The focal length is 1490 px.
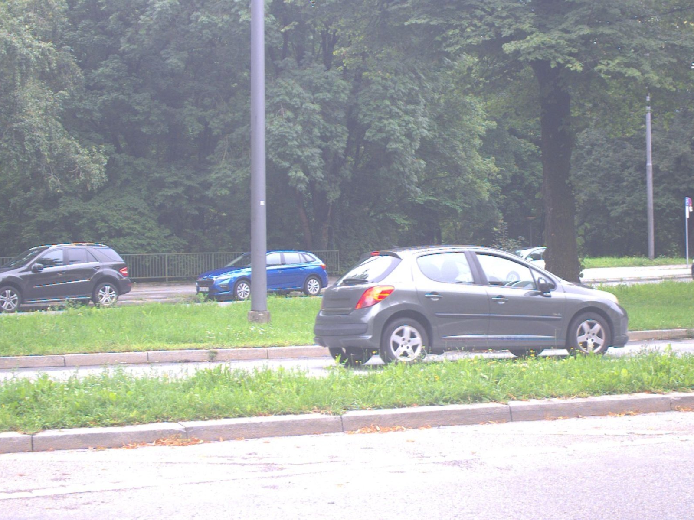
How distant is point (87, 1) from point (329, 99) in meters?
12.1

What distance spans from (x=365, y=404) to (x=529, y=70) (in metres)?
18.3

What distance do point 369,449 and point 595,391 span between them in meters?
2.67

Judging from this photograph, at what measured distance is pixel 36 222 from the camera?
2101 inches

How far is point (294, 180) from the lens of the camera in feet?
188

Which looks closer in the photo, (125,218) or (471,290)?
(471,290)

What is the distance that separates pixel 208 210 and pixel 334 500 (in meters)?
45.0

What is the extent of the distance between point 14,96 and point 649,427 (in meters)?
36.1

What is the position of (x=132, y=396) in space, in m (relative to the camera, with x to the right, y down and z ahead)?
(-1.59, 1.00, 11.00)

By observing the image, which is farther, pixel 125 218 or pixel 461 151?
pixel 461 151

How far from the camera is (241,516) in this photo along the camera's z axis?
7.97 meters

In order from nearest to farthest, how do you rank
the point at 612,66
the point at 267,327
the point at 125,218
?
1. the point at 267,327
2. the point at 612,66
3. the point at 125,218

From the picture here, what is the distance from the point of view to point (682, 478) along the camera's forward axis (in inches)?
364

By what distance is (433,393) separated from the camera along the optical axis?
11.7 metres

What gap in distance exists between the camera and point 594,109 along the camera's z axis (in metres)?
31.9

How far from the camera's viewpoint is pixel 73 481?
9.01 meters

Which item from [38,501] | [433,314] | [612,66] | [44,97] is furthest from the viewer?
[44,97]

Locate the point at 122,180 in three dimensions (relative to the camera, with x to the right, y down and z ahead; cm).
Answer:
(-812, -285, 5370)

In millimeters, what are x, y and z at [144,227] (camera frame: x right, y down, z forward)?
(-7116, -1141, 52270)

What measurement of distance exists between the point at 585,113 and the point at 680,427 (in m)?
18.4

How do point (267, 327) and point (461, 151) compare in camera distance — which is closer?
point (267, 327)

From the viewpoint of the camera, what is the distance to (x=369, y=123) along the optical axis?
55499mm

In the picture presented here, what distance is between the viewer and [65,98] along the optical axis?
50.0 metres
